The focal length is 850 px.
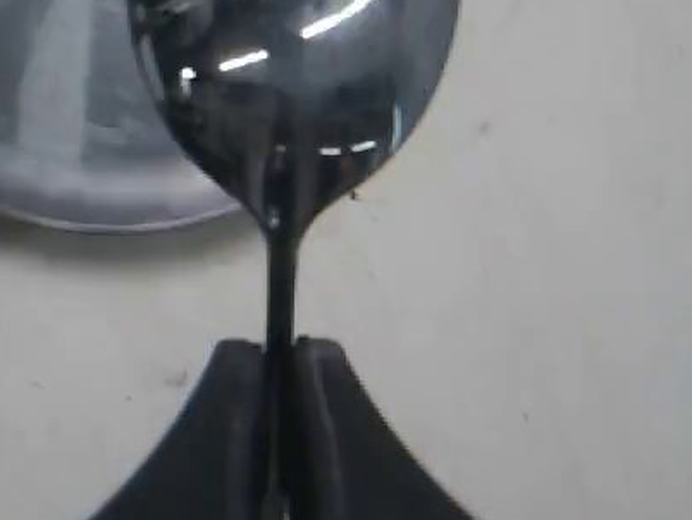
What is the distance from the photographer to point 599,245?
0.427m

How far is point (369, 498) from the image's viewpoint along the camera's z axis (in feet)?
0.263

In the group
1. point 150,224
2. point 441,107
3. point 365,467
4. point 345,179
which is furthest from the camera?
point 441,107

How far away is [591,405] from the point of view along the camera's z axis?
0.428 m

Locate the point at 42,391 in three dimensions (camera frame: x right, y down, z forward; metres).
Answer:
(-0.107, 0.046, 0.301)

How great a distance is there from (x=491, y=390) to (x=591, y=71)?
0.531 feet

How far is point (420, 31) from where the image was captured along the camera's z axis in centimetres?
10.8

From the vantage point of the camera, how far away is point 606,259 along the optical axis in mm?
430

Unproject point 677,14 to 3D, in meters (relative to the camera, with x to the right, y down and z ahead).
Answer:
(0.172, -0.128, 0.449)

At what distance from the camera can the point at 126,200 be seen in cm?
30.1

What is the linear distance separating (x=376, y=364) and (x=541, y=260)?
0.327ft

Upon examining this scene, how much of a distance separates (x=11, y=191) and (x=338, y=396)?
0.222 metres

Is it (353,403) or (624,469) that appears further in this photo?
(624,469)

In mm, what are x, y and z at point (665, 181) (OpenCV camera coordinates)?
(162, -41, 447)

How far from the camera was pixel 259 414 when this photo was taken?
9.6 centimetres

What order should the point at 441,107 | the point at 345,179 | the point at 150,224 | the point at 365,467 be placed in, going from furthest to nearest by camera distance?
the point at 441,107 > the point at 150,224 > the point at 345,179 > the point at 365,467

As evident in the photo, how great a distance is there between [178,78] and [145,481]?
48mm

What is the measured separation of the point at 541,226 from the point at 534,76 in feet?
0.233

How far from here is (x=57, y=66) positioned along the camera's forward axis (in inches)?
11.57

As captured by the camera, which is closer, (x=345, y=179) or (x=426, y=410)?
(x=345, y=179)

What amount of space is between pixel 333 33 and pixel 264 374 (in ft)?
0.140

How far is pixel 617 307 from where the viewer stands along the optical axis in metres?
0.434

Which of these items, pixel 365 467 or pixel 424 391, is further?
pixel 424 391
